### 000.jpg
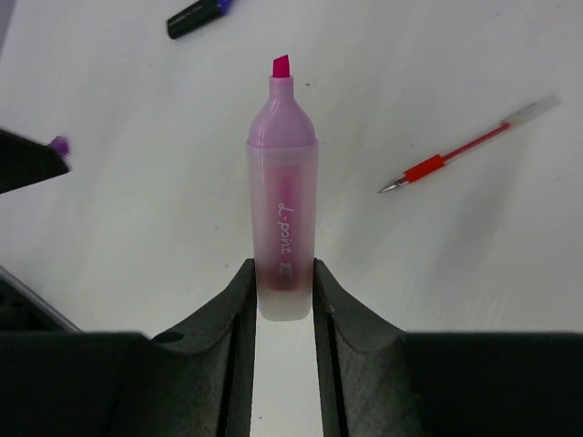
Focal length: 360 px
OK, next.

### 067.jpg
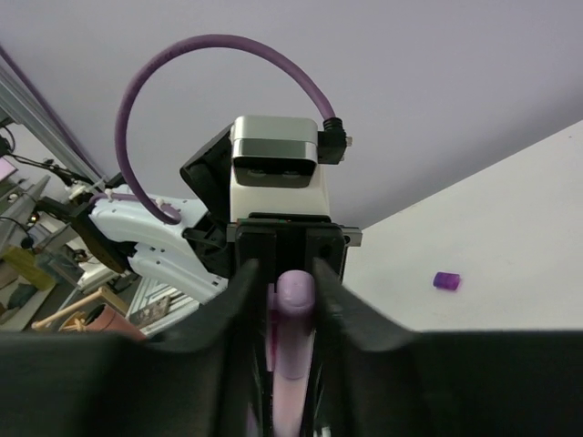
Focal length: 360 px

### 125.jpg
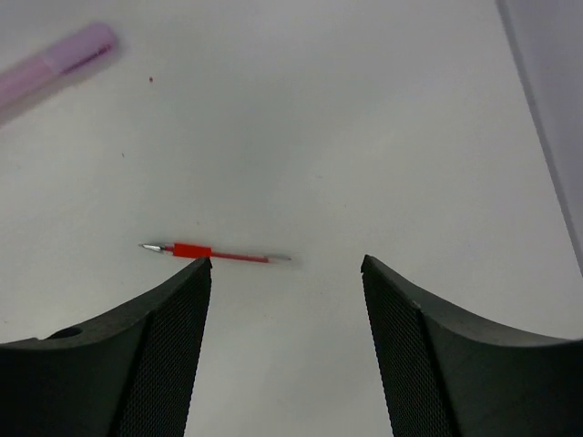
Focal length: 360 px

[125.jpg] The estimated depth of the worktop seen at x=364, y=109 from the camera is 33.4 cm.
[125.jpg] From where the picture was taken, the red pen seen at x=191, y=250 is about 28.5 cm away.
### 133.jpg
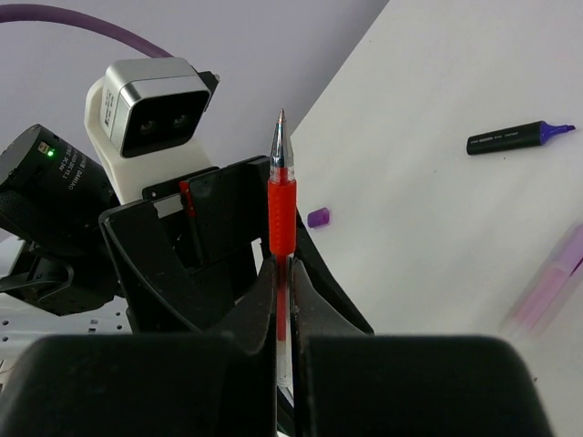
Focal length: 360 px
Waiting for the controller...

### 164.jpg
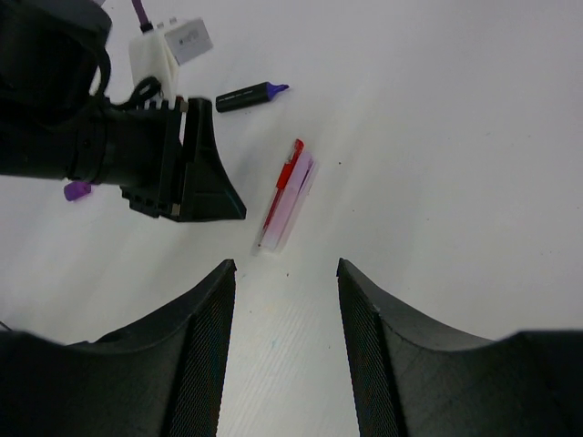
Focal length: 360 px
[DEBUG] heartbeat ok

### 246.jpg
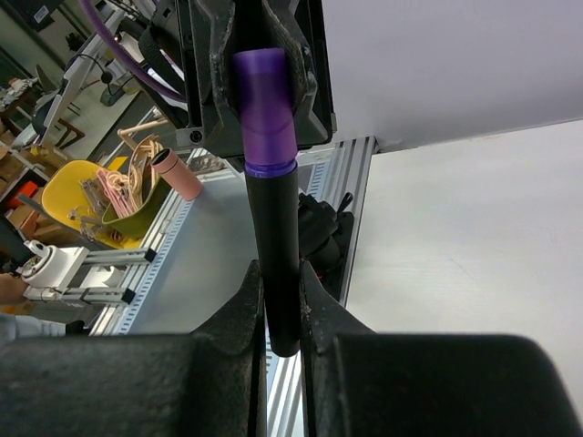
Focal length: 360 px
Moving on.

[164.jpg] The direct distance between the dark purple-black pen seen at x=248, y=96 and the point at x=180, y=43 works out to 17.9 cm.
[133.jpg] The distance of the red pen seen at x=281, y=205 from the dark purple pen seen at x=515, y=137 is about 34.9 cm.
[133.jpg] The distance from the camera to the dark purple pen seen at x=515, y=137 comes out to 36.9 cm.
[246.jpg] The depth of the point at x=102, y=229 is 162.7 cm.
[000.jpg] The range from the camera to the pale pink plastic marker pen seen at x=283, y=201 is 12.3 cm.
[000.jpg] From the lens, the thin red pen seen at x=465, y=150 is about 26.6 cm away.
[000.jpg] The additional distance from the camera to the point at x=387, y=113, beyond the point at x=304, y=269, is 15.5 cm.
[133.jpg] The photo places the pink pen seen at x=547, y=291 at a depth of 30.5 cm.
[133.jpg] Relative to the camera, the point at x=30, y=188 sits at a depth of 19.4 cm.
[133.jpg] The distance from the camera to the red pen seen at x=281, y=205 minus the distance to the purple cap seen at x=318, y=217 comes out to -40.0 cm.
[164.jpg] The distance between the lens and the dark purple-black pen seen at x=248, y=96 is 45.3 cm.
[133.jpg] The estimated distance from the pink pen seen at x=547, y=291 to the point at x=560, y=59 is 26.1 cm.
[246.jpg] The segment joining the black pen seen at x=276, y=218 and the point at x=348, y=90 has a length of 65.6 cm.
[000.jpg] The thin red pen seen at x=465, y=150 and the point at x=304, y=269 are 19.2 cm apart.
